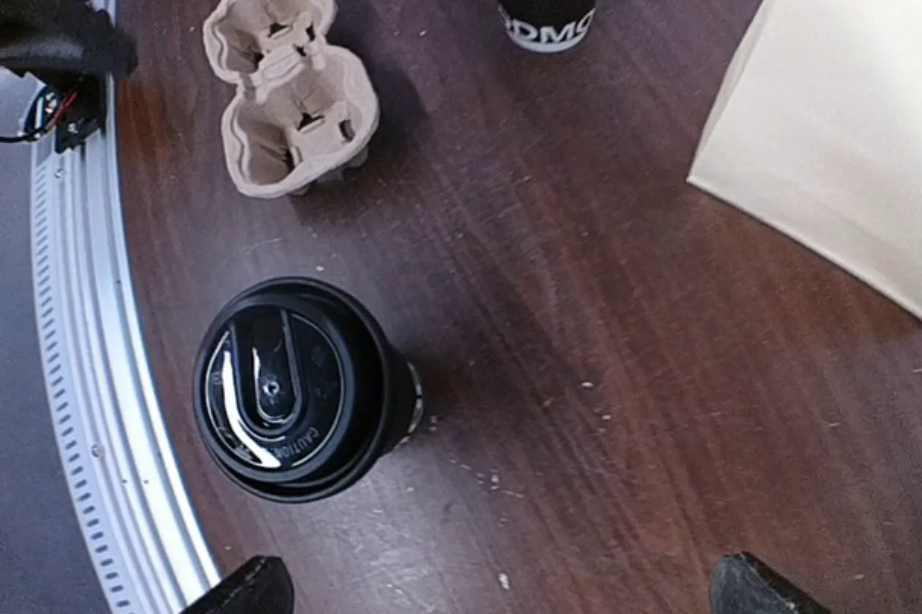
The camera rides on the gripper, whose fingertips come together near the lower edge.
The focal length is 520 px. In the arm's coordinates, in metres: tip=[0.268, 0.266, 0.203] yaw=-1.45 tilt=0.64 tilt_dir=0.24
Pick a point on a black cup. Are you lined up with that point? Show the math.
Black cup: pixel (306, 391)
Spot straight below the gripper: (533, 492)
Offset right in the image: about -0.075 m
Offset up in the image: about 0.047 m
Image right, in the arm's axes = (cos(yaw), sin(yaw)) = (cos(-1.45), sin(-1.45)) = (0.121, -0.993)
Image up, in the arm's axes = (-sin(yaw), cos(yaw)) = (0.993, 0.121)
Move = offset right * image right + offset up * image up = -0.075 * (0.121, -0.993) + 0.047 * (0.993, 0.121) = (0.038, 0.080) m
New position = tip + move = (0.268, 0.266) + (0.038, 0.080) = (0.306, 0.346) m
Distance to move = sqrt(0.038^2 + 0.080^2) = 0.089 m
Lined up (within 0.02 m)? 0.089 >= 0.02, so no
